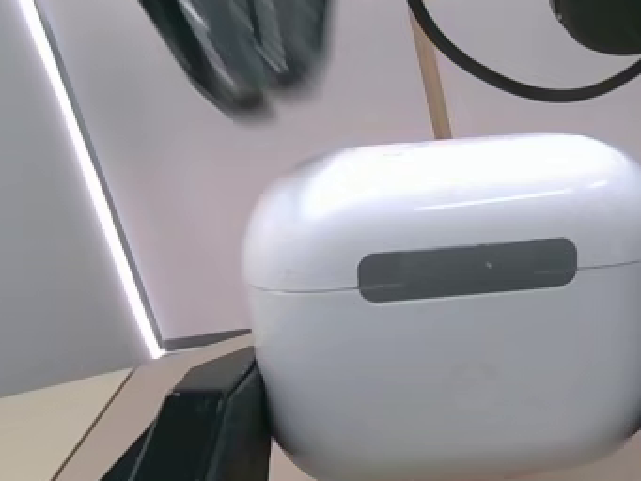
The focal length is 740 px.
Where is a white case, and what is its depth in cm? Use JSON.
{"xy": [455, 295], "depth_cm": 8.4}
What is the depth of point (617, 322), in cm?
8.5
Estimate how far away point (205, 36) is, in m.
0.076
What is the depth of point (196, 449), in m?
0.073
